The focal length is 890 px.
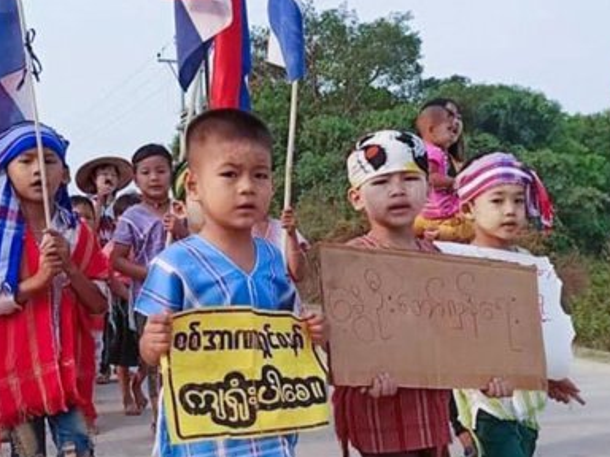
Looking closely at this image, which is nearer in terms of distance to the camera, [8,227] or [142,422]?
[8,227]

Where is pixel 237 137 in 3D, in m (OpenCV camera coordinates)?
(-0.18, -0.24, 2.34)

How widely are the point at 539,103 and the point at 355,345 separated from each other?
20.0m

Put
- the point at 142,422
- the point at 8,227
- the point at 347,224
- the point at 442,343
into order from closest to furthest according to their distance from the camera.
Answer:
the point at 442,343
the point at 8,227
the point at 142,422
the point at 347,224

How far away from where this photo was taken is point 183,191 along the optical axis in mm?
3086

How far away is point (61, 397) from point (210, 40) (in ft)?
4.76

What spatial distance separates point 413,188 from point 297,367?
2.43 ft

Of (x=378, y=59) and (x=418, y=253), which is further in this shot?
(x=378, y=59)

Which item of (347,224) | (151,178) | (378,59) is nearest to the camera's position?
(151,178)

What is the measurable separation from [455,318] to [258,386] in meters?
0.72

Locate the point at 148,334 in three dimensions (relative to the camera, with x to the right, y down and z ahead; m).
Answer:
(-0.38, 0.26, 2.13)

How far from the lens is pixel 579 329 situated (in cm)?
1052

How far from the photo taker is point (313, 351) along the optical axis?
2376 millimetres

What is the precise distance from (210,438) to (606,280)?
10439 millimetres

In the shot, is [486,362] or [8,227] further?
[8,227]

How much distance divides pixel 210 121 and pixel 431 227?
1.94 metres

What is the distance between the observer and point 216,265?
2.33 metres

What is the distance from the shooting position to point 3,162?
327 cm

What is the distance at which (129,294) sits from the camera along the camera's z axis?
17.8ft

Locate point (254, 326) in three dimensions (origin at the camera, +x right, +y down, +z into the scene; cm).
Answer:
(-13, 25, 226)

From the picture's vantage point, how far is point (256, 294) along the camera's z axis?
2.35 metres

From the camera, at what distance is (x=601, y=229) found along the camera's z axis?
18.1 meters

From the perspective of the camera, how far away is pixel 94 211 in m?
7.09
